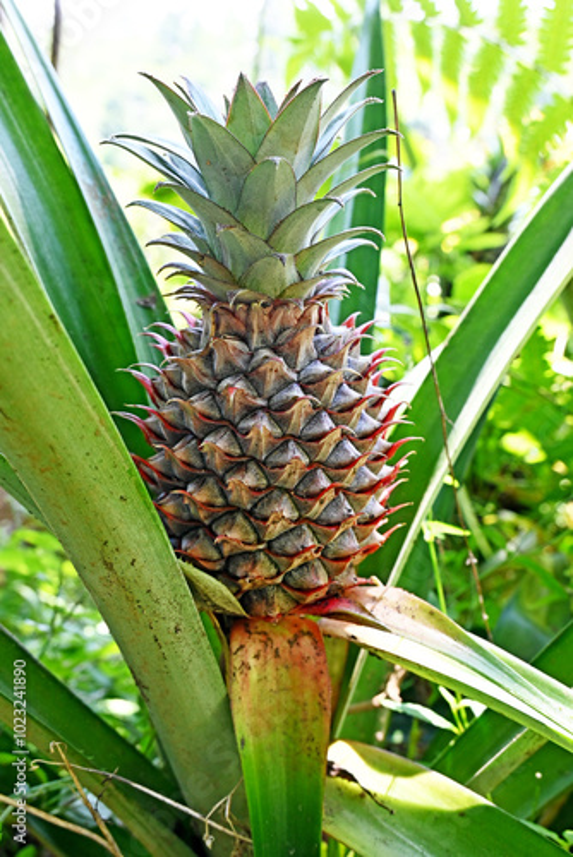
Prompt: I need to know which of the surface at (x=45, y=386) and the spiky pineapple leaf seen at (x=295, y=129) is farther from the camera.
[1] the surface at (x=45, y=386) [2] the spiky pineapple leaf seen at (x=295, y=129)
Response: 2

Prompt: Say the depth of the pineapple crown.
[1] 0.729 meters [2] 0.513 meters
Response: 2

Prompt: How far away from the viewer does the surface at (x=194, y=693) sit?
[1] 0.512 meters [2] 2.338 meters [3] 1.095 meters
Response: 1

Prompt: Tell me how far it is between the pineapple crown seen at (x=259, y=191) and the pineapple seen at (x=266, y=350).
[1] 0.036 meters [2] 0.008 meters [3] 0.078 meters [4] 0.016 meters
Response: 3

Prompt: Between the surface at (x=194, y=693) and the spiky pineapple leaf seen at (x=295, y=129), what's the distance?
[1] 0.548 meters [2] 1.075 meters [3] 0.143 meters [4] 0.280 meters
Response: 4

